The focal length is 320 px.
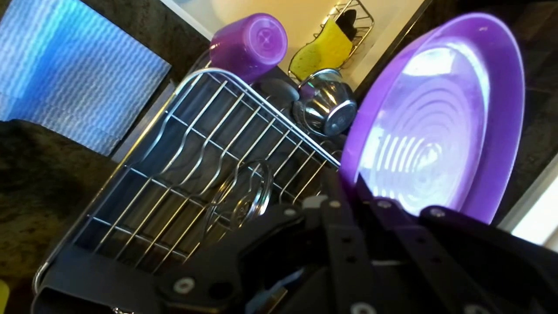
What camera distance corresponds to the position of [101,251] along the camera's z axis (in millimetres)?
449

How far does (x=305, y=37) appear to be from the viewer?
730mm

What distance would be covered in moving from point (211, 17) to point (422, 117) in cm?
55.4

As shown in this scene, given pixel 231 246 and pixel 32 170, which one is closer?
pixel 231 246

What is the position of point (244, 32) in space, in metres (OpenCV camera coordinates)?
(-0.039, -0.132, 0.335)

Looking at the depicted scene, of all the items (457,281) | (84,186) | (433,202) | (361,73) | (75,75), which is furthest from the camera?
(361,73)

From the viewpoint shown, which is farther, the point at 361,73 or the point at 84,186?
the point at 361,73

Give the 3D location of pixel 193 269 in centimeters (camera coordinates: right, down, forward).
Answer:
(-2.5, 3.1, 9.0)

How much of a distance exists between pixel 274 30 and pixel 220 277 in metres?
0.310

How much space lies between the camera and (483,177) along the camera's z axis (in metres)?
0.247

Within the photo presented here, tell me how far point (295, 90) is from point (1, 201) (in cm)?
42.2

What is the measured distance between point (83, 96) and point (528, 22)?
0.827 metres

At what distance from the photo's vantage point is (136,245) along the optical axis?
1.547 ft

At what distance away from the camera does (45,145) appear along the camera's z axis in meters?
0.427

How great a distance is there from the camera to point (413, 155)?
21.1cm

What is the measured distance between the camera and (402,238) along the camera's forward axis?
0.100m

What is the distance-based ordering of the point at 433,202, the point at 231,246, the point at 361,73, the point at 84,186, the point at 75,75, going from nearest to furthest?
the point at 231,246 < the point at 433,202 < the point at 75,75 < the point at 84,186 < the point at 361,73

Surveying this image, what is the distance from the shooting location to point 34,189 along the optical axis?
441mm

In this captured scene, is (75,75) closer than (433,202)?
No

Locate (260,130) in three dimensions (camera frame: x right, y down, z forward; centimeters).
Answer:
(-3.2, -4.2, 48.0)

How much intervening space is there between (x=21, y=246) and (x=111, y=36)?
1.081ft

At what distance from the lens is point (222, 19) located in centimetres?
64.8

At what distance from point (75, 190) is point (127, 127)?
0.120 meters
